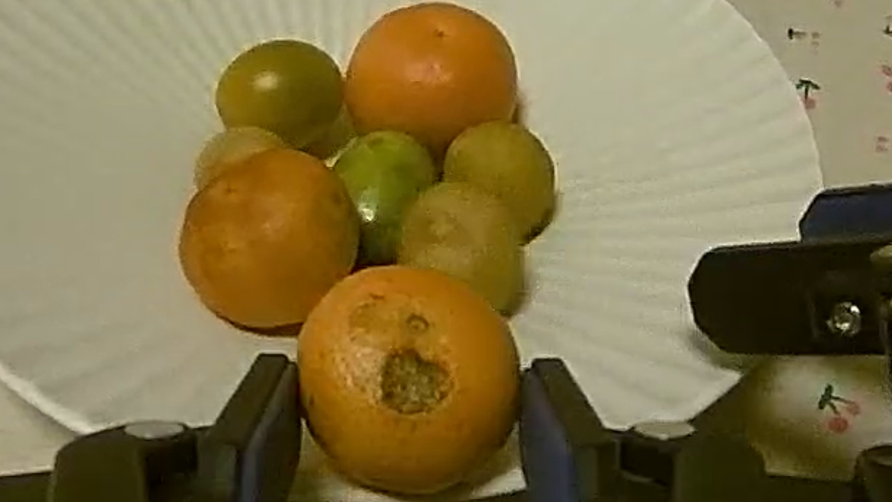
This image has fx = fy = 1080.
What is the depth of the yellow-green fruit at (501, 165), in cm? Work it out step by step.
Actual span ≈ 2.7 cm
Edges: (460, 134), (553, 204)
Span in the image = √((553 − 460)² + (204 − 134)²) = 116 px
Distance = focal length × actual span / span in the image = 1080 × 2.7 / 116 = 25.1 cm
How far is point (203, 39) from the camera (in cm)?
28.6
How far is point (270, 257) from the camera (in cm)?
20.4
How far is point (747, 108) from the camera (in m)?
0.255
